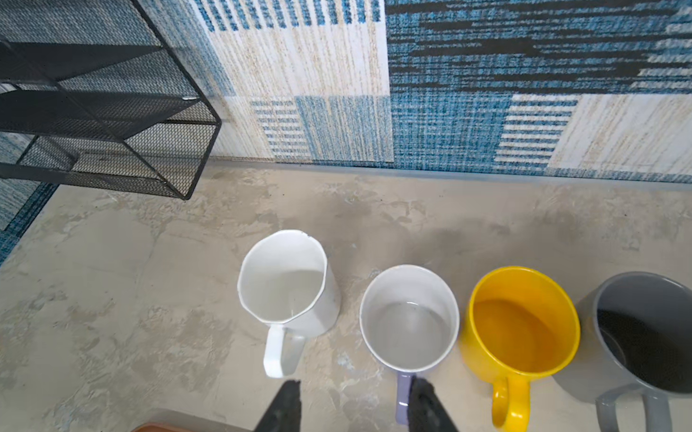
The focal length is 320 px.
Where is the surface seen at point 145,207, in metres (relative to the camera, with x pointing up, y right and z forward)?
(0.013, -0.319, 0.519)

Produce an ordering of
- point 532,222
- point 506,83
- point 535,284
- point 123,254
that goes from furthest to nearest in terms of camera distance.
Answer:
point 123,254 → point 532,222 → point 506,83 → point 535,284

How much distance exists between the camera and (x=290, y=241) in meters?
0.32

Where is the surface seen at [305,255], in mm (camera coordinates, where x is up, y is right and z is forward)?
(-38, -41, 331)

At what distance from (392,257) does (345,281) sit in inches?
2.58

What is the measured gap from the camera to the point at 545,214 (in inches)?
15.35

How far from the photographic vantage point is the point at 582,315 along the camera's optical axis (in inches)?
9.48

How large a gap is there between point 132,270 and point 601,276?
59.6 cm

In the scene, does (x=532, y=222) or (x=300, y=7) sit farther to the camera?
(x=532, y=222)

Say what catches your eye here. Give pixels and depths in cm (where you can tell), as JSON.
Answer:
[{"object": "grey mug", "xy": [659, 333], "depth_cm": 25.3}, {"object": "yellow mug", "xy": [520, 328], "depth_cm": 32.2}, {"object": "white mug", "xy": [287, 284]}, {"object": "purple mug", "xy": [410, 321], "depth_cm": 35.0}]

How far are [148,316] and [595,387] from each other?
0.49 metres

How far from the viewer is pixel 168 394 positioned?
1.202 feet

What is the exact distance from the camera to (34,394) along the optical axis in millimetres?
396

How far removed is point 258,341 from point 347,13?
35.3 cm

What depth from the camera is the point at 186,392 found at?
36.3 cm

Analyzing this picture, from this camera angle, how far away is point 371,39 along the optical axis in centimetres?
34.6

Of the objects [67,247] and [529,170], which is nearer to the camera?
[529,170]

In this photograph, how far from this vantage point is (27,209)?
60.3cm
